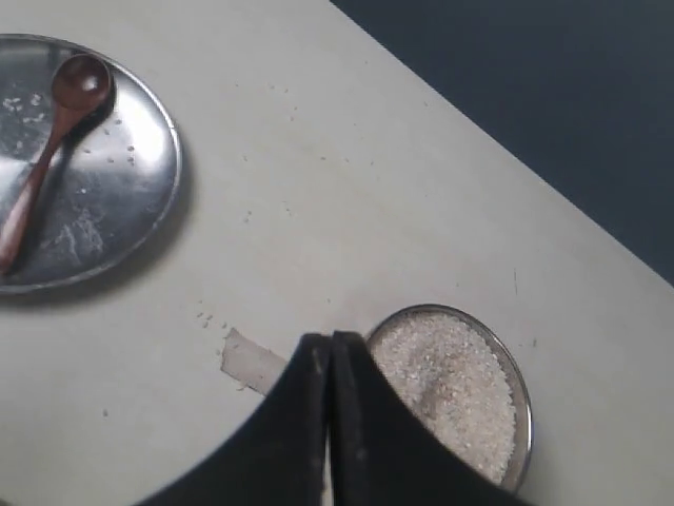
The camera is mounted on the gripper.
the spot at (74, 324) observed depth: 33.9 centimeters.
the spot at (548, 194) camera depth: 55.9 centimeters.
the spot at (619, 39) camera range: 62.8 centimeters.
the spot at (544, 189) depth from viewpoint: 56.0 centimeters.
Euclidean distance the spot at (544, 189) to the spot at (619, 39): 22.8 centimeters.
